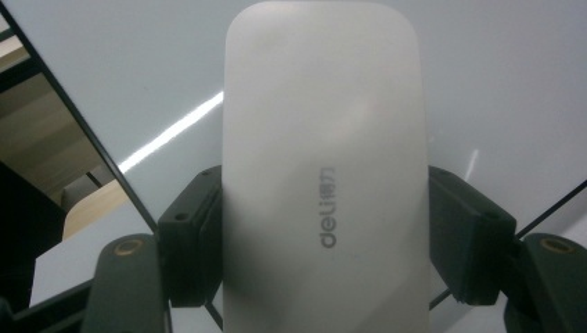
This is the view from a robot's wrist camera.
Input: How far is the white eraser at pixel (326, 172) from where the picture was taken?
Output: 9 cm
Input: Please report the distance between the lens and the spot at (428, 89).
Output: 15 cm
Input: How do the spot at (21, 149) and the spot at (511, 147) compare, which is closer to the camera?
Output: the spot at (511, 147)
Input: Estimate the real-world distance between the white eraser at pixel (326, 172) and the spot at (13, 211).
Output: 129 cm
Input: Depth estimate for the spot at (137, 99), please.
Output: 13 cm
Input: ok so the spot at (206, 70) and the spot at (13, 211), which one is further away from the camera in this shot
Output: the spot at (13, 211)
